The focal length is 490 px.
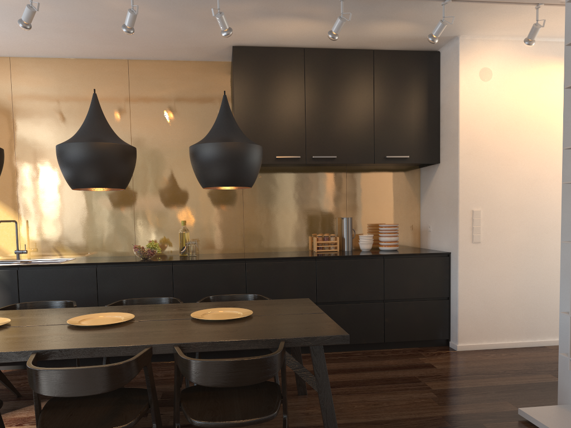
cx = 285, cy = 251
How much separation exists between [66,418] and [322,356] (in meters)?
1.17

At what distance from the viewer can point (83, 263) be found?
4.14 m

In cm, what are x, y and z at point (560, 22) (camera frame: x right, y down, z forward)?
(224, -187, 402)

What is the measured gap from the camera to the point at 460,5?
3673 millimetres

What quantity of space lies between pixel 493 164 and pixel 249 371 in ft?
11.1

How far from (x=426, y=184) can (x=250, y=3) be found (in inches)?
99.1

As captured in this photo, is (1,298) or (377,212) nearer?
(1,298)

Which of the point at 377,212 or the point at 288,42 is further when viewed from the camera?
the point at 377,212

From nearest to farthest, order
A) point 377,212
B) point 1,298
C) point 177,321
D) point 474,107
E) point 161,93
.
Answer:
1. point 177,321
2. point 1,298
3. point 474,107
4. point 161,93
5. point 377,212

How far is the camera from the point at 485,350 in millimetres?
4484

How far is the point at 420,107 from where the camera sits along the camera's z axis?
467 centimetres

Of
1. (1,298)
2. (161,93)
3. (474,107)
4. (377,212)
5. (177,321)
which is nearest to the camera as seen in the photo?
(177,321)

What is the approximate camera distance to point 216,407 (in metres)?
2.21

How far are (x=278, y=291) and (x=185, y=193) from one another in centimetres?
142

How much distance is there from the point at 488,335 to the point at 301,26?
10.4 ft

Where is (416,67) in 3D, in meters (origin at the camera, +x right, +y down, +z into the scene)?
(1.24, -1.73, 4.64)

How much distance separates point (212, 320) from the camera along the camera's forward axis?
2.72 meters

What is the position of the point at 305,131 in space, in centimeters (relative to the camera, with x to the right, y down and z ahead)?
(18, -110, 454)

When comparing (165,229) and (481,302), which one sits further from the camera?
(165,229)

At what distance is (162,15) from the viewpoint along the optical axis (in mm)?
3753

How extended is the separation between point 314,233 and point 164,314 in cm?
245

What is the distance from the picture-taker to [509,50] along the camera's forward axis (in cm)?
436

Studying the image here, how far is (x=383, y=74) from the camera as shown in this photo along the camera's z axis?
4.61 meters
